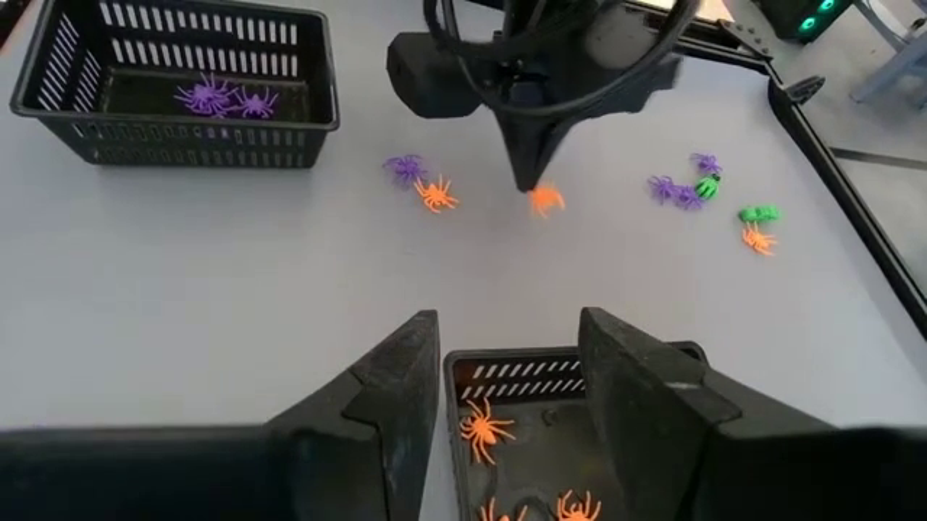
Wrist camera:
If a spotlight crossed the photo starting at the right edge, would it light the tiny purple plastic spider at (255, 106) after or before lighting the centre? after
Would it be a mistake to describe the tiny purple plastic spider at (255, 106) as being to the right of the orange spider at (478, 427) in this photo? yes
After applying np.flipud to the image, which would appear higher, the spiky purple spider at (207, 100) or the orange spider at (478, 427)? the orange spider
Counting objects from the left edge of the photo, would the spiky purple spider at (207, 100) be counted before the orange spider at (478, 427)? yes
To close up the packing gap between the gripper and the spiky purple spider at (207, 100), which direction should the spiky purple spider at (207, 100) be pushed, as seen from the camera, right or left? right
